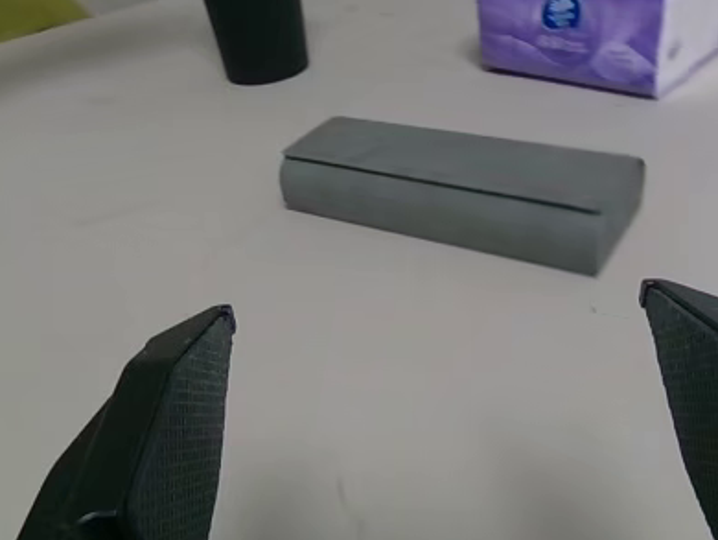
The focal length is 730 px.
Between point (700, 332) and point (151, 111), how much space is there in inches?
17.87

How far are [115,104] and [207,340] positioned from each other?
0.448m

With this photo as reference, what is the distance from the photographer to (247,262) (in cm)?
32.2

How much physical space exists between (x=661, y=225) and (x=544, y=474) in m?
0.143

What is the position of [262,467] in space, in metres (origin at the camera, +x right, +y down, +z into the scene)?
(-0.030, 0.061, 0.224)

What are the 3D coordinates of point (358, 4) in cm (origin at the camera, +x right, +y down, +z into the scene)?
(0.0, -23.9, 65.6)

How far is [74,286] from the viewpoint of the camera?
0.326 metres

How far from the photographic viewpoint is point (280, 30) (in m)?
0.497

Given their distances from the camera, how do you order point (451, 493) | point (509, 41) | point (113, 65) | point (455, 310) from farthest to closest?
point (113, 65), point (509, 41), point (455, 310), point (451, 493)

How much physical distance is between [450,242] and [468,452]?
112mm

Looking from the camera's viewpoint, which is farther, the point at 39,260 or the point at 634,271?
the point at 39,260

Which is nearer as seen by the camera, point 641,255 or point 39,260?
point 641,255

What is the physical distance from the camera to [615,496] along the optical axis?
19.5 centimetres

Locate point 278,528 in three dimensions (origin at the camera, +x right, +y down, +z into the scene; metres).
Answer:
(-0.023, 0.073, 0.204)

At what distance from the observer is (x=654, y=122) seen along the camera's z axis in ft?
1.241

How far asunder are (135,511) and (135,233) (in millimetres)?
293

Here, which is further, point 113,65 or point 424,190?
point 113,65

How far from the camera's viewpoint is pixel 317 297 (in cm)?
29.3

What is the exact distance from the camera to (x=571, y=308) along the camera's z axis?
0.866 ft

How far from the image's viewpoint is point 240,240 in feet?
1.114

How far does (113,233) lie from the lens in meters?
0.363

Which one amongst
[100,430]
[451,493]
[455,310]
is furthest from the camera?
[455,310]

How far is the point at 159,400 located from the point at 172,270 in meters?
0.237
